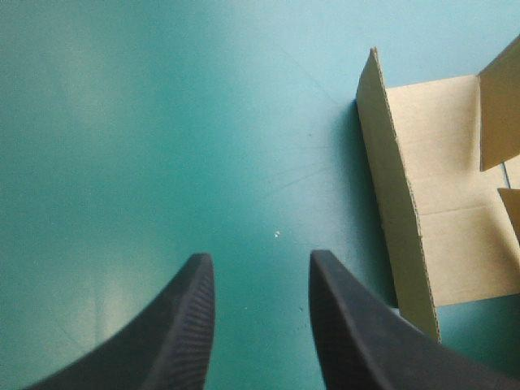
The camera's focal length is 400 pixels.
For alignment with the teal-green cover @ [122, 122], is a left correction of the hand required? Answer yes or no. yes
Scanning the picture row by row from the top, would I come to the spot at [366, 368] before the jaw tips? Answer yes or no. no
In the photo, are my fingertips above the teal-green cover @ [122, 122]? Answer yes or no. no
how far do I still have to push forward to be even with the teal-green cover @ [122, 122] 249 mm
